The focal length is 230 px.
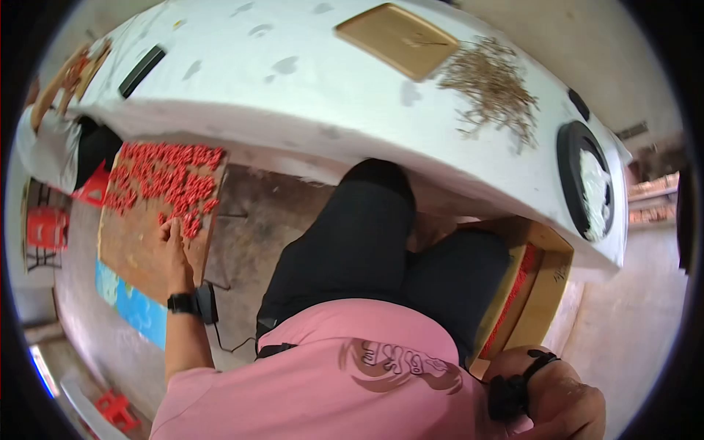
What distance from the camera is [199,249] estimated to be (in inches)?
17.92

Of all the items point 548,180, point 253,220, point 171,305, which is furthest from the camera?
point 253,220

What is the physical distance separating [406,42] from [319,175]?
45.8 centimetres

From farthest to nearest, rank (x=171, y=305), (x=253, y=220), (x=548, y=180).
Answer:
1. (x=253, y=220)
2. (x=548, y=180)
3. (x=171, y=305)

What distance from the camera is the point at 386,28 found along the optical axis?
310 mm

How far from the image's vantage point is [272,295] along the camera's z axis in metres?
0.382

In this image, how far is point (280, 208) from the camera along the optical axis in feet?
3.134

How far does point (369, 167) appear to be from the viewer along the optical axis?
1.519 ft

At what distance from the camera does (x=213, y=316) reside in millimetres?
312

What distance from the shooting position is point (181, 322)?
0.260 m

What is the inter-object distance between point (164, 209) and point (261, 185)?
0.515 meters

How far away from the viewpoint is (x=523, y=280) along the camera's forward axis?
23.63 inches

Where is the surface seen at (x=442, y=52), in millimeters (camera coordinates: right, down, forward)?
(177, -316, 315)

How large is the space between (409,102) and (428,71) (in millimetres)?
90

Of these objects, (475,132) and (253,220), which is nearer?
(475,132)

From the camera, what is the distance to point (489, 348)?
1.912ft

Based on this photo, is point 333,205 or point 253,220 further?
point 253,220

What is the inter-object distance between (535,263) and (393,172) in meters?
0.605

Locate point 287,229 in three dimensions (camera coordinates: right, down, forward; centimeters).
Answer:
(-26.6, 4.5, 94.1)

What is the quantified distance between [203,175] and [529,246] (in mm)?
1005

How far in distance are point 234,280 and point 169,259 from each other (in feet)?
2.329

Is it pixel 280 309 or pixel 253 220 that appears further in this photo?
pixel 253 220

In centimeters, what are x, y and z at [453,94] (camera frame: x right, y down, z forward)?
(17.1, -20.5, 30.4)
